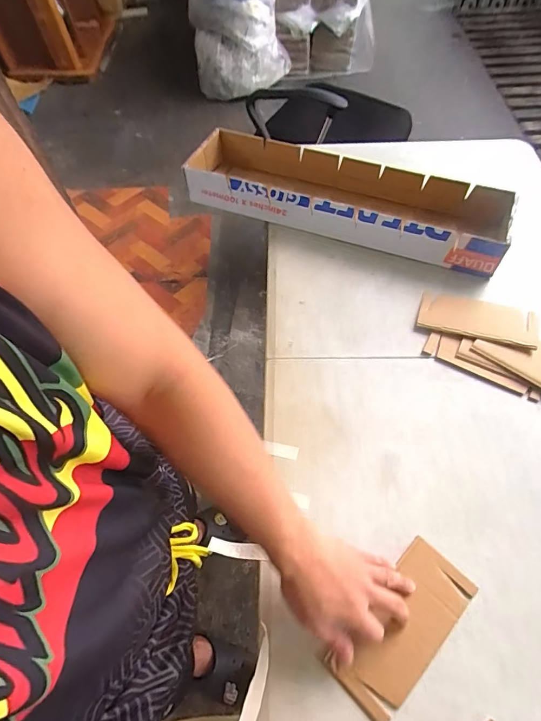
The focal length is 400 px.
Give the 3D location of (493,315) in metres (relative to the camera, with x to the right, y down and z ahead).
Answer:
(0.368, -0.074, 0.658)

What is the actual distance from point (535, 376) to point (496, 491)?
198mm

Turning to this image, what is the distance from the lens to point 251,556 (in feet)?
1.629

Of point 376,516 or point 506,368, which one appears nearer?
point 376,516

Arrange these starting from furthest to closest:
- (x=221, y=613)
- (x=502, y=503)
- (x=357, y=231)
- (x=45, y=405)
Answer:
1. (x=221, y=613)
2. (x=357, y=231)
3. (x=502, y=503)
4. (x=45, y=405)

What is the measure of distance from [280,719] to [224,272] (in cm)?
168.9

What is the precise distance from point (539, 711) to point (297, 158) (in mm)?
980

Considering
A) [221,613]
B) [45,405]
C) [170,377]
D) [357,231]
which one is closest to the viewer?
[45,405]

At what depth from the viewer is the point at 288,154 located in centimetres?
89.3

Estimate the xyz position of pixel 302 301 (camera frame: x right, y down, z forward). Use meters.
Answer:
(0.058, -0.106, 0.728)

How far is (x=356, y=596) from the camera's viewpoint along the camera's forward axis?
0.390 metres

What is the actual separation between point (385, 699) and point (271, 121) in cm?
162.3

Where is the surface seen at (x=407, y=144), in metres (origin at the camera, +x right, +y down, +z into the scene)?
(0.342, -0.537, 1.016)

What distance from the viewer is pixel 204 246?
204.1 cm

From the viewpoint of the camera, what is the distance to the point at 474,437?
56.6 cm

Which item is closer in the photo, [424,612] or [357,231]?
[424,612]

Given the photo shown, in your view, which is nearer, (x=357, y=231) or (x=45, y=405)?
(x=45, y=405)

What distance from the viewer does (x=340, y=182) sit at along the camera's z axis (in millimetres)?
895

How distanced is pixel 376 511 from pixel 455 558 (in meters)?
0.106

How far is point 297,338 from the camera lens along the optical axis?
0.686m

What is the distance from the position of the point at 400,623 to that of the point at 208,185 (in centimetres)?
83.2

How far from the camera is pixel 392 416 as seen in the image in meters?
0.594

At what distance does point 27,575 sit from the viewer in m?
0.221
